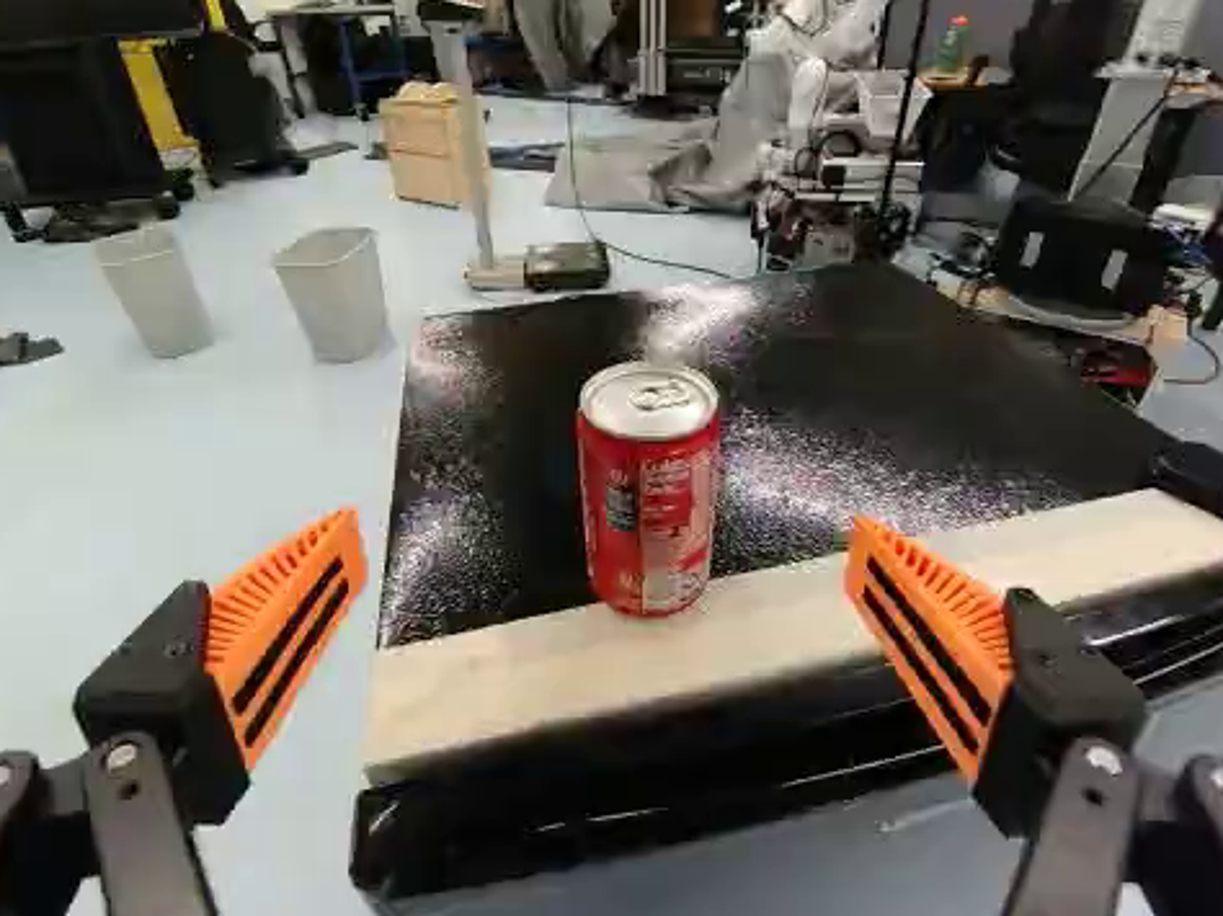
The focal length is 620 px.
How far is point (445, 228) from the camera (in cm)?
325.5
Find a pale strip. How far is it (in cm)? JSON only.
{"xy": [450, 695], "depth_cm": 26.2}
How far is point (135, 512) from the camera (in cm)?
149.7
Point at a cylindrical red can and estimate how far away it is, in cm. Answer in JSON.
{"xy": [646, 424], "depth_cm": 23.4}
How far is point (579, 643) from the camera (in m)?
0.28
